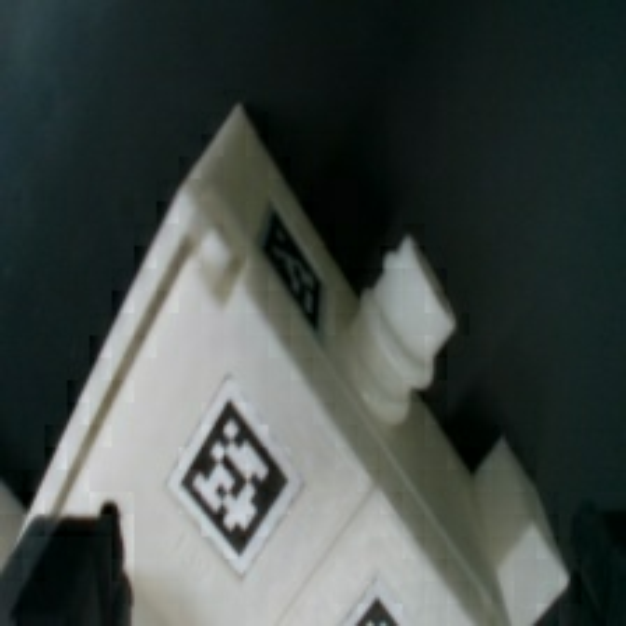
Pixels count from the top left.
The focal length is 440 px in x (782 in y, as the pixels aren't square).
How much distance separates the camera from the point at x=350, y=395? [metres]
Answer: 0.117 metres
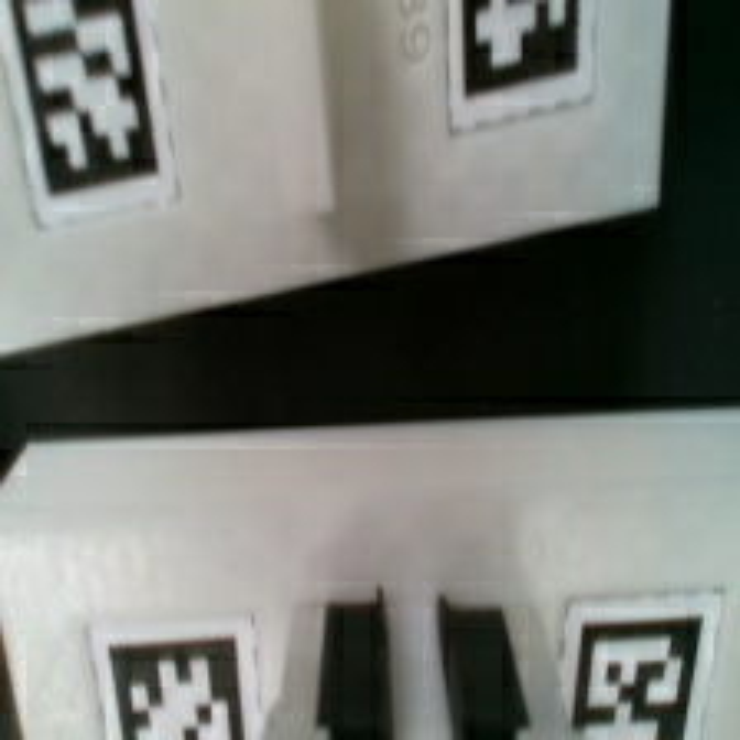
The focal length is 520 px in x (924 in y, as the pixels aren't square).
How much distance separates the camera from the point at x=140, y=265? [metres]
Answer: 0.092 metres
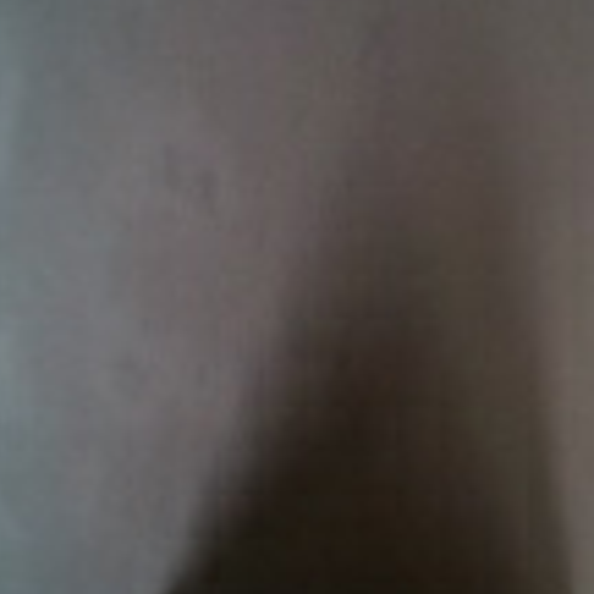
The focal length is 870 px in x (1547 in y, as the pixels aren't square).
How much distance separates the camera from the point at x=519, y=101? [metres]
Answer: 0.183 metres
